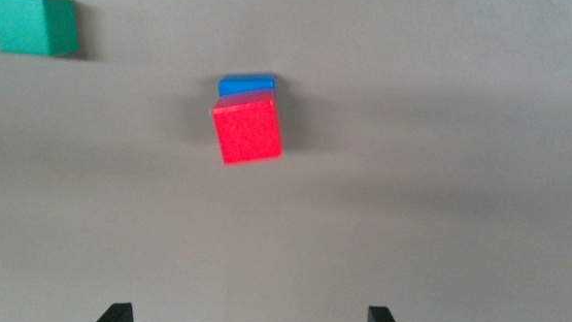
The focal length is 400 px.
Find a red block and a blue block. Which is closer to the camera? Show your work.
Red block: pixel (246, 130), depth ≈ 32.1 cm
Blue block: pixel (246, 84), depth ≈ 35.8 cm
Compare the depths: 32.1 < 35.8
Closer: red block
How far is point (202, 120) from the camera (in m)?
0.420
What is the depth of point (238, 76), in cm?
38.8
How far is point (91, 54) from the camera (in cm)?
40.0
